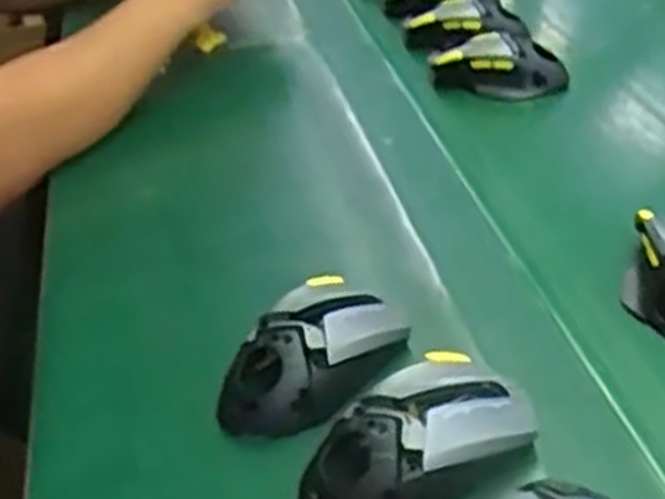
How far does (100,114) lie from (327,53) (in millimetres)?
238

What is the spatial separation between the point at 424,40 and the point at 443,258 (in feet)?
1.022

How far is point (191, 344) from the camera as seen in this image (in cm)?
60.0

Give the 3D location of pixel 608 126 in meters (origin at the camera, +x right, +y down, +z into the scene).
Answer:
(0.454, -0.202, 1.644)

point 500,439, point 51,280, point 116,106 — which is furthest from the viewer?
point 116,106

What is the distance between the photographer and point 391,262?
0.624 metres

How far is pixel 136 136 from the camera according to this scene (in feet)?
2.724

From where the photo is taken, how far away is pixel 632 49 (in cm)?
154.4

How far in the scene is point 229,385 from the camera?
0.539 metres

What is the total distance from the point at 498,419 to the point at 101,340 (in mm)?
249

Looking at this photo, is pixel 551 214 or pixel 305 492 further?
pixel 551 214

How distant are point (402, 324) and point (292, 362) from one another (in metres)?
0.072

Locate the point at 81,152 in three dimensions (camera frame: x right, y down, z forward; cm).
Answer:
(-20.2, -7.8, 79.7)

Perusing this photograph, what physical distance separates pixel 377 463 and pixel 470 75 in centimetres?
44.8

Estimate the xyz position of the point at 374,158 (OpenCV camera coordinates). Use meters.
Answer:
(0.030, -0.065, 0.712)

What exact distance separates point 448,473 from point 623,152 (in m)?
1.300

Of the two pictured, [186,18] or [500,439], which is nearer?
[500,439]

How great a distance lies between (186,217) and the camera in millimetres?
739

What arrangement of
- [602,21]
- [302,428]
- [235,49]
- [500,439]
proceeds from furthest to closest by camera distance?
[602,21] > [235,49] > [302,428] > [500,439]

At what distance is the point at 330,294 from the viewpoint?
56.5cm

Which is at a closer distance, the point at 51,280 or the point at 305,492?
the point at 305,492

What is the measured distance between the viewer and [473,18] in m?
0.888

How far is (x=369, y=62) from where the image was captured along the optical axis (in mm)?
874
